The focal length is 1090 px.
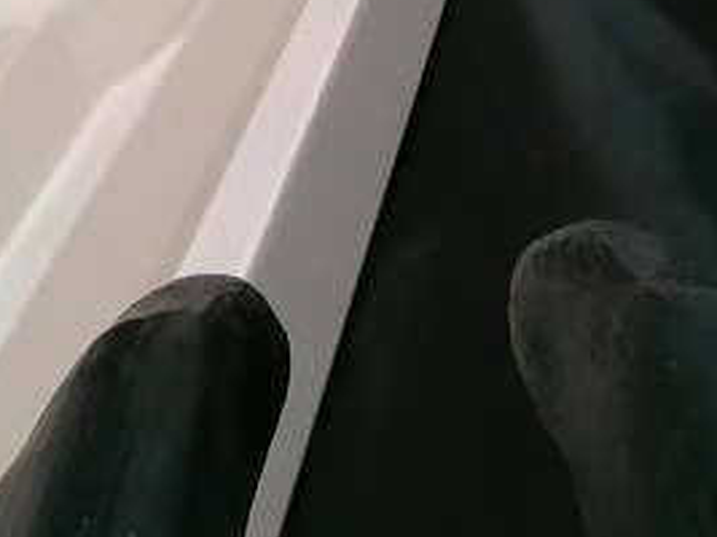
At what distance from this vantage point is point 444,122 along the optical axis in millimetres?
263

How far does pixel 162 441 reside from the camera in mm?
71

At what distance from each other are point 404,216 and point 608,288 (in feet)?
0.516

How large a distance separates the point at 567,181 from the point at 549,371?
14.3 centimetres

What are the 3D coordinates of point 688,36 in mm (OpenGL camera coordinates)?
(75, 53, -250)

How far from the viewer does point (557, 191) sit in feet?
0.741

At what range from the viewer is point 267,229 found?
19.4cm

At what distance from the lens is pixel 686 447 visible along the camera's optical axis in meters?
0.067

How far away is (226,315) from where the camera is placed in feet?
0.285

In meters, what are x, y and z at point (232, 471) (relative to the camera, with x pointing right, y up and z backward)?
(-0.009, -0.014, -0.078)

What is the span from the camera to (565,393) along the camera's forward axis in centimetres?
8.5

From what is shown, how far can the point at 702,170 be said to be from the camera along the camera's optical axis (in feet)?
0.699

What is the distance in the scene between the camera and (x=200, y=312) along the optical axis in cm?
8.5

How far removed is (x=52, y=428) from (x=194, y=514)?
0.012 m

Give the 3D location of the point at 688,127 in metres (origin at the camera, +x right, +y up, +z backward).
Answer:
(0.067, 0.029, -0.225)
